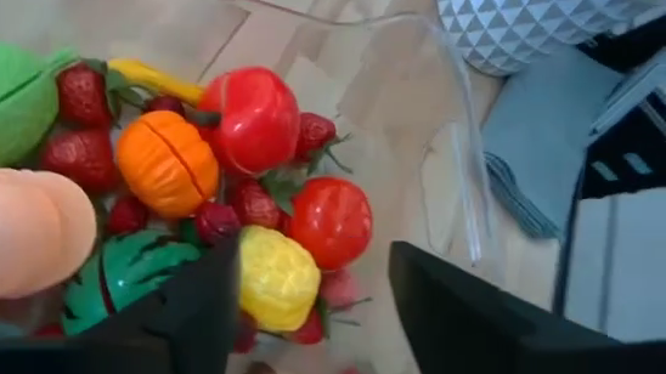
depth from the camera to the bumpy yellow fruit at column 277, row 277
18.9 cm
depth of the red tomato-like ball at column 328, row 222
21.4 cm
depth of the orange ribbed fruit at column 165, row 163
17.1 cm
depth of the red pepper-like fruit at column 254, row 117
19.3 cm
